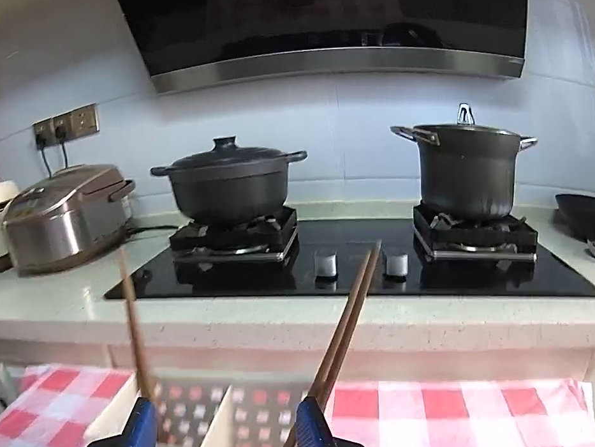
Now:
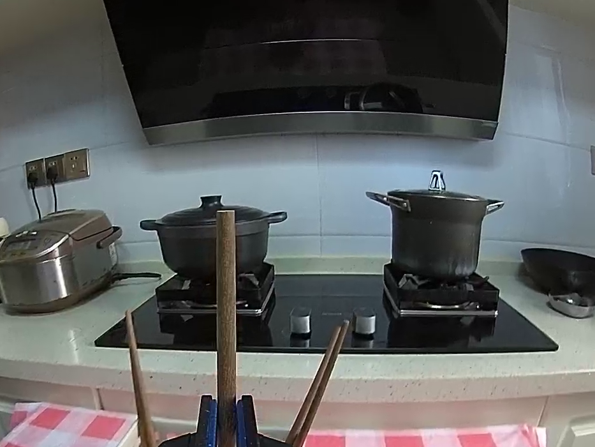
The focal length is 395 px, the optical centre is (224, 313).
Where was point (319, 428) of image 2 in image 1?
[349, 379]
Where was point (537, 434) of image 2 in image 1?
[584, 391]
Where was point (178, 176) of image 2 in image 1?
[190, 124]
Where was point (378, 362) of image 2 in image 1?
[412, 306]
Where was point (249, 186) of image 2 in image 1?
[266, 131]
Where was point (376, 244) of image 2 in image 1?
[403, 188]
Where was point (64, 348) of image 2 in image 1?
[76, 306]
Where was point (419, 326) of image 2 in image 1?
[454, 269]
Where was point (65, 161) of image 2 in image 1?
[73, 118]
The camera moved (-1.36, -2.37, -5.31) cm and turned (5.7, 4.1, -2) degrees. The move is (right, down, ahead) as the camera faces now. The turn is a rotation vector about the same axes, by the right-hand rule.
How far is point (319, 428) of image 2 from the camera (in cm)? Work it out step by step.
Same point in image 1: (349, 379)
Lens distortion: too large to triangulate
Depth by eye ~ 54.0 cm
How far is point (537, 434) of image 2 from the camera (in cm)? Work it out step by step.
Same point in image 1: (584, 391)
Lens distortion: too large to triangulate
Depth by eye ~ 43.6 cm
